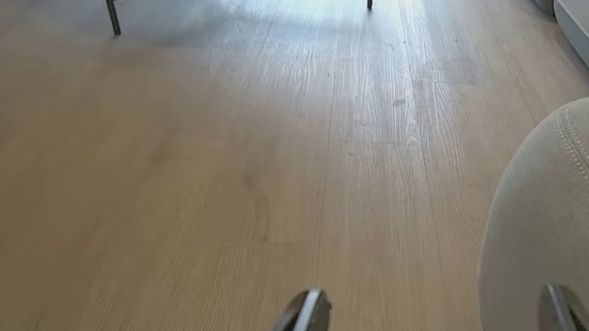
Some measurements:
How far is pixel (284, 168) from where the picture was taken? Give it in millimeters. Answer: 981
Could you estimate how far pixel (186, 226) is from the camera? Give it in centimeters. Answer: 86.5
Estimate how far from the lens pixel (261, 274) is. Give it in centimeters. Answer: 77.0
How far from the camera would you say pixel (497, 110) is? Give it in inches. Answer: 45.0
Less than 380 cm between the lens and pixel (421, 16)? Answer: Yes
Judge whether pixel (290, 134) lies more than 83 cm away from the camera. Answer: Yes
